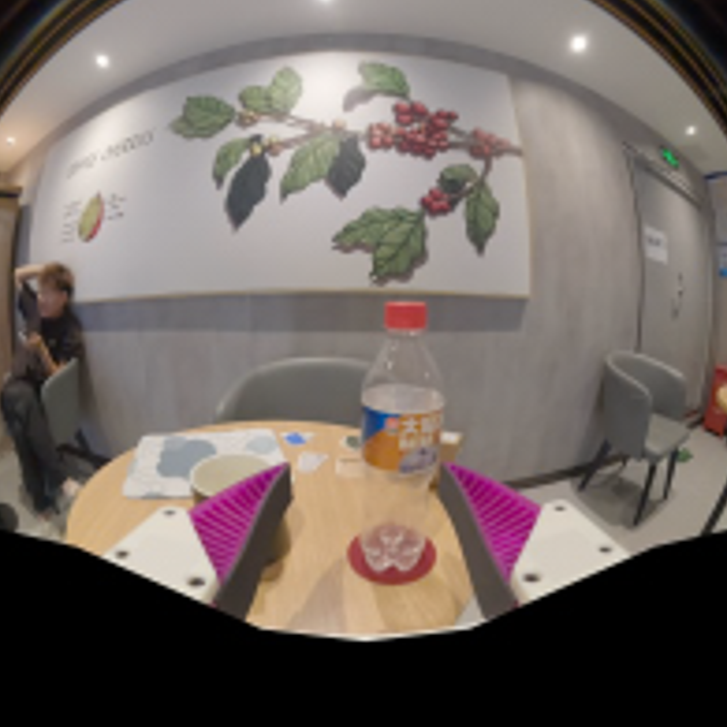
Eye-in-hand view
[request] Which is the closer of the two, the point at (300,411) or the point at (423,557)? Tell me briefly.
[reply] The nearer one is the point at (423,557).
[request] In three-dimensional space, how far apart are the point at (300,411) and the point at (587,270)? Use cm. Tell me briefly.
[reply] Straight line: 155 cm.
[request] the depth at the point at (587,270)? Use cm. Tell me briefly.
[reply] About 135 cm.
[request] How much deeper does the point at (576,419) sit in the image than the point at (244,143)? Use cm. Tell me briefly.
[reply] About 43 cm further away.
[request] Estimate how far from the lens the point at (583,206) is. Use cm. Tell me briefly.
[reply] 127 cm, roughly.
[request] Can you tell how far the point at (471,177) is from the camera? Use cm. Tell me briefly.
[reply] I'd estimate 119 cm.
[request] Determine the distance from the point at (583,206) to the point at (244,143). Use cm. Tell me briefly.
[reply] I get 170 cm.
